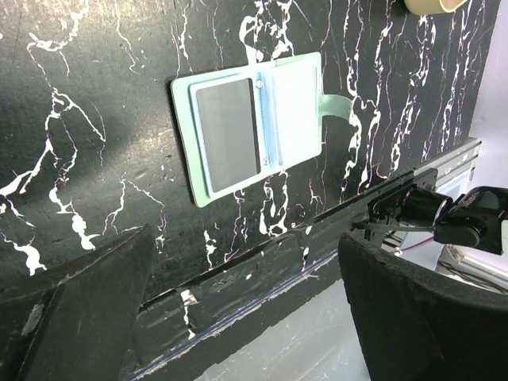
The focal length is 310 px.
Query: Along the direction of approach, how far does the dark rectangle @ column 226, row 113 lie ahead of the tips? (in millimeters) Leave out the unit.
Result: 125
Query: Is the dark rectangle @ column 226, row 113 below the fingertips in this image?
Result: no
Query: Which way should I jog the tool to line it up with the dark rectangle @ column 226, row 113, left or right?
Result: left
